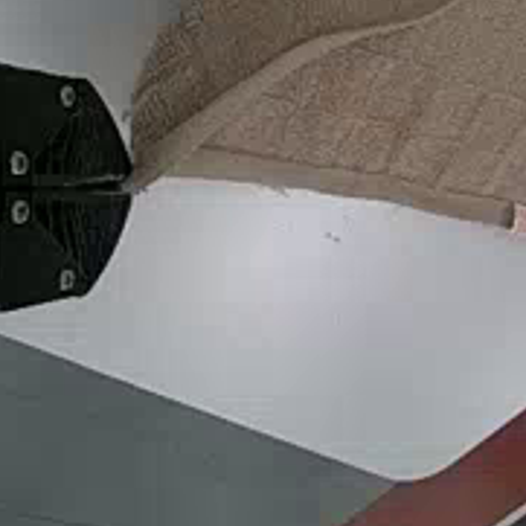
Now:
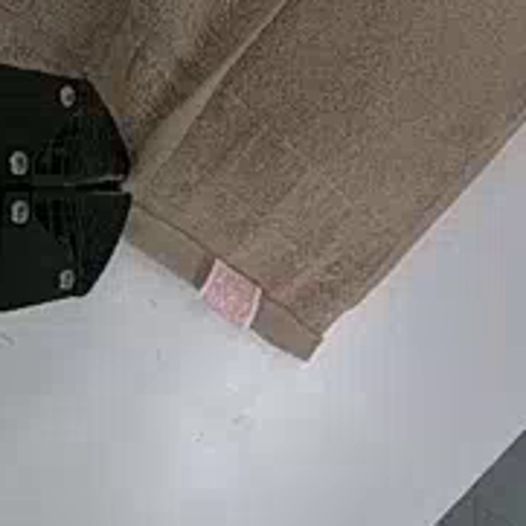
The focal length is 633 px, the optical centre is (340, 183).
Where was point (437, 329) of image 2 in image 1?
out of view
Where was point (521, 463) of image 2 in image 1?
out of view
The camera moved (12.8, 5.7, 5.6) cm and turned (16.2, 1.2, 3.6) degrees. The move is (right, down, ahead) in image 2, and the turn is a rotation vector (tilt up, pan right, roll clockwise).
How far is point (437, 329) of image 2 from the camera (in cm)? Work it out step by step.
In image 1: out of view, so can't triangulate
Depth by eye ≈ 32.7 cm
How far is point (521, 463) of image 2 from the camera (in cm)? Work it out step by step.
In image 1: out of view, so can't triangulate
Depth by eye ≈ 167.6 cm
